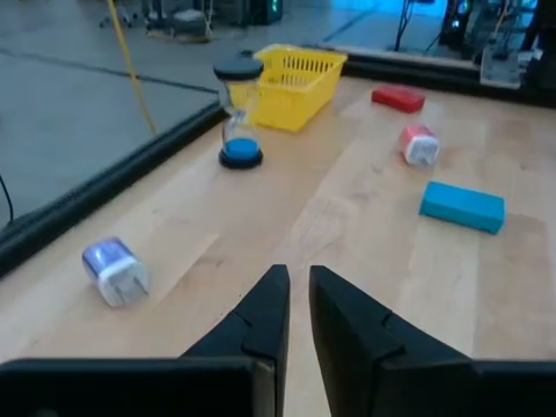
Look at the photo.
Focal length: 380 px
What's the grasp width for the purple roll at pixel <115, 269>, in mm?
29 millimeters
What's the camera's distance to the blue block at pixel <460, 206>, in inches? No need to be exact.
12 inches
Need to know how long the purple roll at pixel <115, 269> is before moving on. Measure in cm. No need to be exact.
5 centimeters
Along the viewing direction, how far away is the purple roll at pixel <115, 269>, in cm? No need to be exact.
23 centimeters
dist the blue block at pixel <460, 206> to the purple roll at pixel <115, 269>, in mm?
265 millimeters
